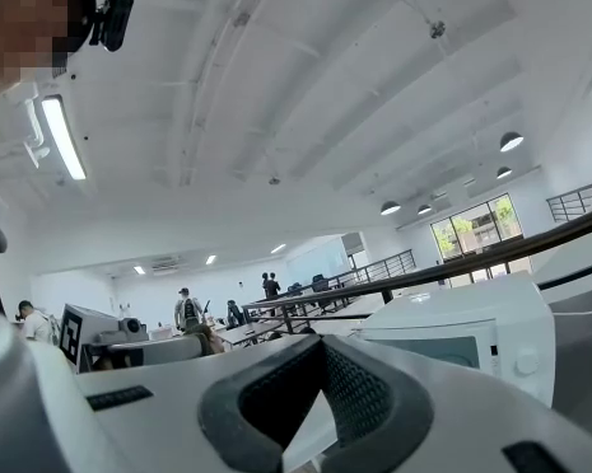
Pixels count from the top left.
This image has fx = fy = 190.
Operator: Camera distance of the microwave at (466, 332)? Roughly is fine. Spell it out.
Robot: twenty-six centimetres
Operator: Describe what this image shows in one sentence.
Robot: A tilted wide-angle view past dark gripper fingers into a bright white room, with a white boxy appliance close by, a dark railing and several people in the background.
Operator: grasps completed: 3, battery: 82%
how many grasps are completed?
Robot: 3 grasps
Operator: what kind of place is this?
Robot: large white indoor workspace
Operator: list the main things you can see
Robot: gripper fingers, white boxy appliance, railing, people, ceiling lights, windows
